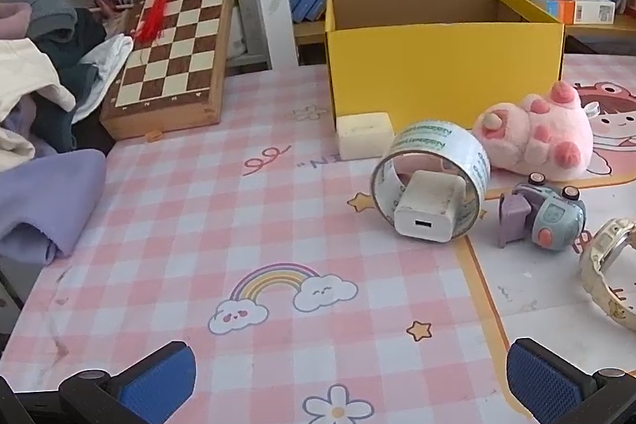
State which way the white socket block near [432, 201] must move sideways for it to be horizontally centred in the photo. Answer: Left
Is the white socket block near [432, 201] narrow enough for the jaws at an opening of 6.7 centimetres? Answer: Yes
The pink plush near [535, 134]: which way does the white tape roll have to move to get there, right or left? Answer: Right
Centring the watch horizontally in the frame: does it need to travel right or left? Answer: Left
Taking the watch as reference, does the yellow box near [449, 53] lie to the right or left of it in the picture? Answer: Left
